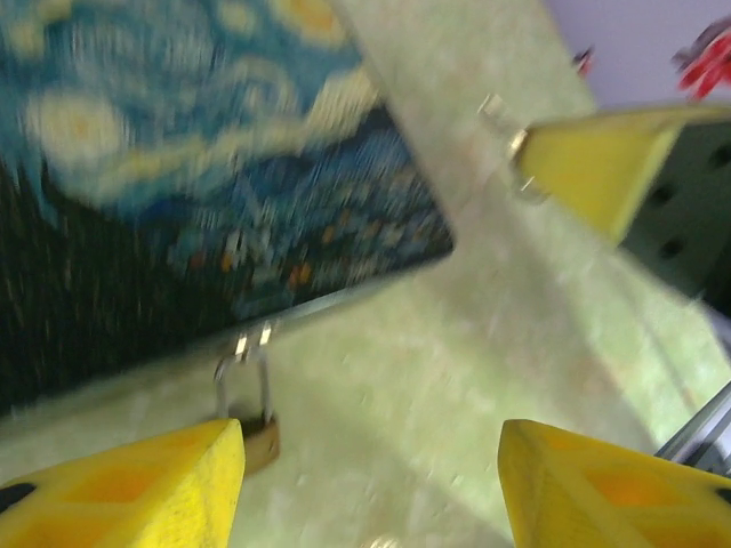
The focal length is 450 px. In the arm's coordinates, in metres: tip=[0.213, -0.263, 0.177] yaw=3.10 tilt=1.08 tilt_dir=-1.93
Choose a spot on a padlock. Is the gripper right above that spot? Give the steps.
Padlock: at (257, 426)
Spot straight below the gripper: (256, 447)
Error right in the picture: about 0.018 m
Error up in the picture: about 0.017 m
Picture right, in the arm's axes = (cos(yaw), sin(yaw)) = (cos(3.10), sin(3.10)) = (-0.999, 0.042)
Picture up, in the arm's axes = (-sin(yaw), cos(yaw)) = (-0.042, -0.999)
Move = error right * picture right + error up * picture up = 0.018 * (-0.999, 0.042) + 0.017 * (-0.042, -0.999) = (-0.019, -0.016) m
Target = tip + move = (0.213, -0.263) + (-0.019, -0.016) = (0.194, -0.279) m
Distance to move = sqrt((-0.019)^2 + (-0.016)^2) = 0.025 m
Lined up (within 0.02 m)? 0.025 >= 0.02, so no
